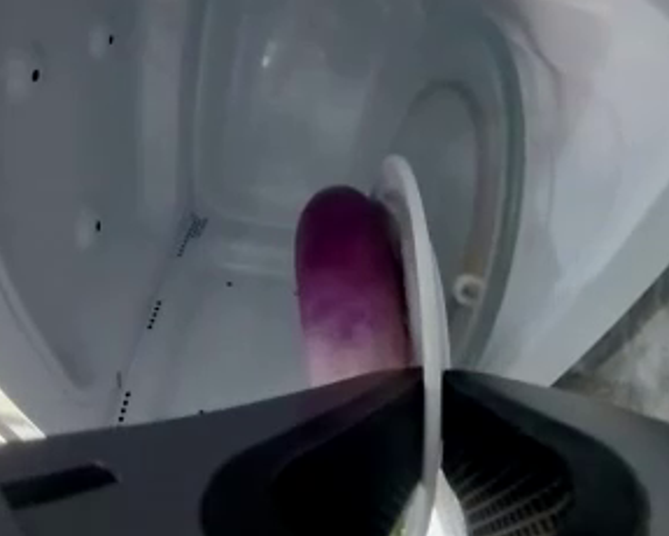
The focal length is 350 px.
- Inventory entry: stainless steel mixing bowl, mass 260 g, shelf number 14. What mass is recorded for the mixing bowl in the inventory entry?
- 260 g
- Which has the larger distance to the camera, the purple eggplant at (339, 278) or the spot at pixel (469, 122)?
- the spot at pixel (469, 122)
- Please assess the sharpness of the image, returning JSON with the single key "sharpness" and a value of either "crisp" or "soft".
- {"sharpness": "soft"}
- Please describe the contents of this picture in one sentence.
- A dark gripper is seen with a thin white object standing on edge between its jaws and a rounded purple object beside it, against a pale, smooth-walled interior with small dark holes.
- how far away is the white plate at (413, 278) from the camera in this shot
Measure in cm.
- approximately 11.5 centimetres
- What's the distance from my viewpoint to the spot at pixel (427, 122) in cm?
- approximately 20.2 centimetres
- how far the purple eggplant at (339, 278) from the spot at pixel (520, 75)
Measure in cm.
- approximately 9.8 centimetres
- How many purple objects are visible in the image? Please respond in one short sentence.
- There is one purple object visible.
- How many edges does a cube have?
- Twelve edges
